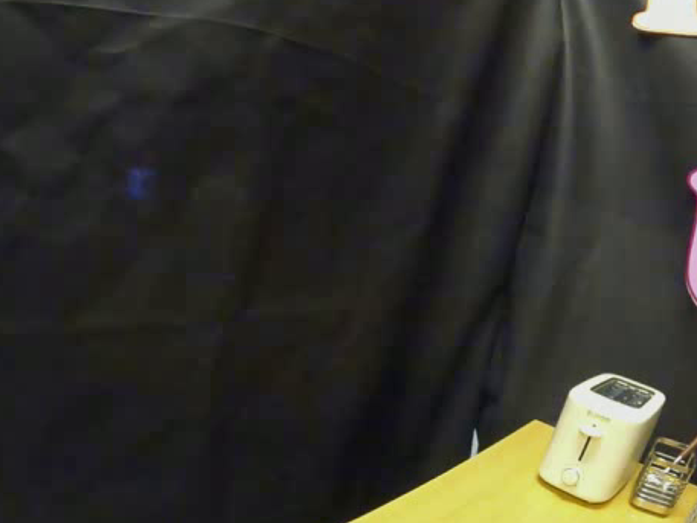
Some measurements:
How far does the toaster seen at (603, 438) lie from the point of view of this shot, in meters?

Depth: 0.54m.

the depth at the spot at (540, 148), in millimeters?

Maybe 941mm.

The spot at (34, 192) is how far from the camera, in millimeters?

406mm.

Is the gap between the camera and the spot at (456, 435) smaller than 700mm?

No

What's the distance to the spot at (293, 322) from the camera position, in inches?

Estimated at 24in.

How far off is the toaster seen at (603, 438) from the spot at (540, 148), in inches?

26in or so.

